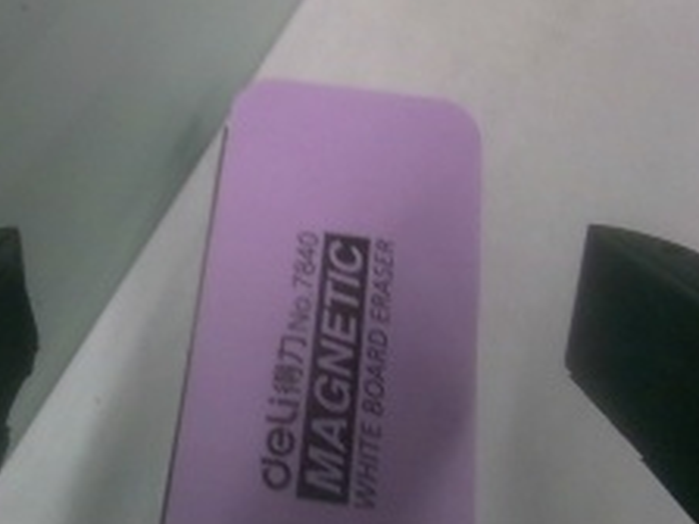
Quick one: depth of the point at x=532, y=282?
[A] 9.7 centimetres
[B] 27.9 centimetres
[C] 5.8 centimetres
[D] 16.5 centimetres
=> [D]
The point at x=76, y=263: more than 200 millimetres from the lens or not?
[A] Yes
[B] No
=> [B]
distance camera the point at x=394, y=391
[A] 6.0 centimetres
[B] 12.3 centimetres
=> [B]
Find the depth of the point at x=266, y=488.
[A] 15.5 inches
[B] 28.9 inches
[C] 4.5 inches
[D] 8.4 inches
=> [C]
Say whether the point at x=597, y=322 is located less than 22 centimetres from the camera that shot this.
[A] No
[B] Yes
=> [B]
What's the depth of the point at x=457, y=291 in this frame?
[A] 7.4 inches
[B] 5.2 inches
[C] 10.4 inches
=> [B]
